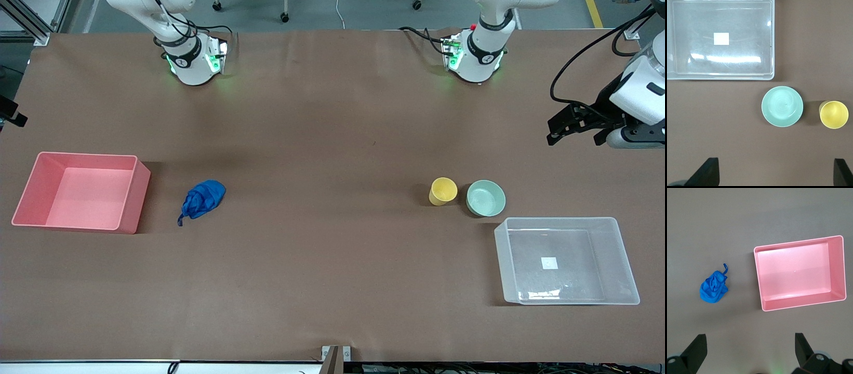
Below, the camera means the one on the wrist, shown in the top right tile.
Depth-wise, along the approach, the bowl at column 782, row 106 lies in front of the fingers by 17.2 inches.
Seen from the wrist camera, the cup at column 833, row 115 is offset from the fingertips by 5.6 inches right.
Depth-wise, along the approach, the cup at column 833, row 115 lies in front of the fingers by 15.7 inches.
